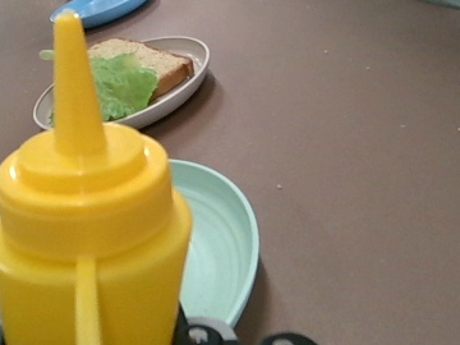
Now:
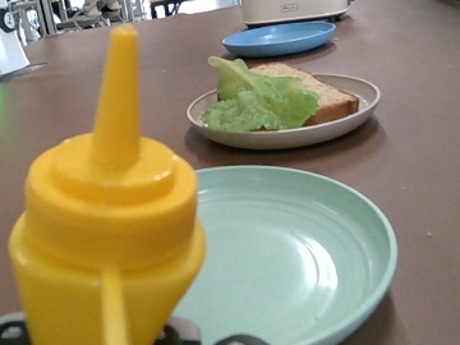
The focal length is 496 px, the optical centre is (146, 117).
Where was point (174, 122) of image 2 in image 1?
[22, 128]
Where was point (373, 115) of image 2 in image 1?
[208, 71]
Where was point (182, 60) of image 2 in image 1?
[15, 47]
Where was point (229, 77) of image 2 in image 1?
hidden
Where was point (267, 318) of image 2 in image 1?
hidden
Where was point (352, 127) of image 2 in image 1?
[192, 91]
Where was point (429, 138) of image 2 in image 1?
[259, 84]
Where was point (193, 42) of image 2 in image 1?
[22, 22]
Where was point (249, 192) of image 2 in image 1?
hidden
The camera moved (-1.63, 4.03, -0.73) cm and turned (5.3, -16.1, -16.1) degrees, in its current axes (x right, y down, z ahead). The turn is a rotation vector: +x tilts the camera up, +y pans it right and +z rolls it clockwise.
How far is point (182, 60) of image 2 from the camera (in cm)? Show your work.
In image 1: (15, 47)
Lens distortion: small
Without the rotation = (15, 47) rotated by (-5.3, 16.1, 16.1) degrees = (173, 81)
Shift in y = 81 − 60 = 21 px
Pixels from centre = 81 − 117 = -36 px
Depth = (focal length × move down − pixels from centre × move ahead) ÷ shift = (496 × 4.03 − (-36) × (-0.73)) ÷ 21 = (1998.88 − 26.28) ÷ 21 = 1972.6 ÷ 21 = 93.9 cm
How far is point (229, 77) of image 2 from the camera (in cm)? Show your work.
In image 1: hidden, so can't triangulate
Depth ≈ 55.0 cm
